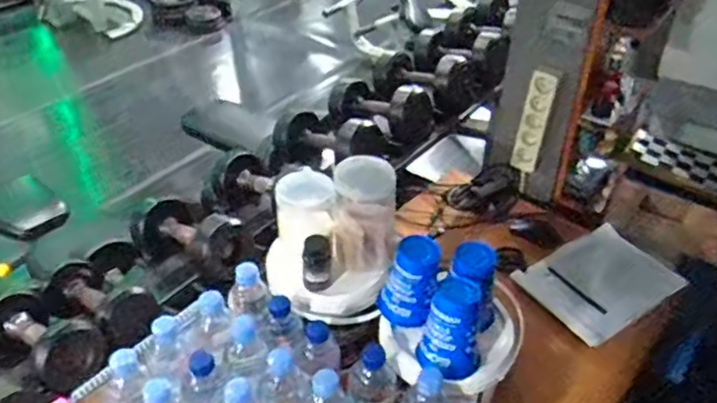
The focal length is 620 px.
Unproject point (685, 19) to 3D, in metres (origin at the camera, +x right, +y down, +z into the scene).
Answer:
(0.988, -0.550, 1.885)

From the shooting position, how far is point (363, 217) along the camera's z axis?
0.981 meters

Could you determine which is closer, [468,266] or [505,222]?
[468,266]

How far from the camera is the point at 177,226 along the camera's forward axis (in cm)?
124.9

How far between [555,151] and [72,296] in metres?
1.113

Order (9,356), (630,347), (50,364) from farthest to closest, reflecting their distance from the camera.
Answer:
1. (630,347)
2. (9,356)
3. (50,364)

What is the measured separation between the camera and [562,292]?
4.244 ft

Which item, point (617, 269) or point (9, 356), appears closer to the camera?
point (9, 356)

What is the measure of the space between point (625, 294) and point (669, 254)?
3.199 feet

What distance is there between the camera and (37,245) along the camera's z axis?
7.112ft

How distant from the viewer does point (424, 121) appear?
5.727 feet

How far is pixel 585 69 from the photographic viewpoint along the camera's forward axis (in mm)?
1412

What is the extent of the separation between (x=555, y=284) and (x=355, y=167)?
1.918 feet

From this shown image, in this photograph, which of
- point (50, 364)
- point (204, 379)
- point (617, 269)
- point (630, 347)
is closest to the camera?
point (204, 379)

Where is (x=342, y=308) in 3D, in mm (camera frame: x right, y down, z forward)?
(-24, 166, 966)

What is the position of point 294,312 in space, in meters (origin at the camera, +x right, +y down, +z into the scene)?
(-0.099, 0.171, 0.966)

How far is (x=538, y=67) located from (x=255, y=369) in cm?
99.8

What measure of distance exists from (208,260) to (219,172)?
1.206 ft

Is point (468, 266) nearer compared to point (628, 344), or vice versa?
point (468, 266)

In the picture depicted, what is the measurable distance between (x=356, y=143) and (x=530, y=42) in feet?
1.530

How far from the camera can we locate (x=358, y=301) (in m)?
0.971

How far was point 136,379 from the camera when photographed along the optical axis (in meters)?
0.808

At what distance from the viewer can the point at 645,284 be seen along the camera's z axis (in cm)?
142.2
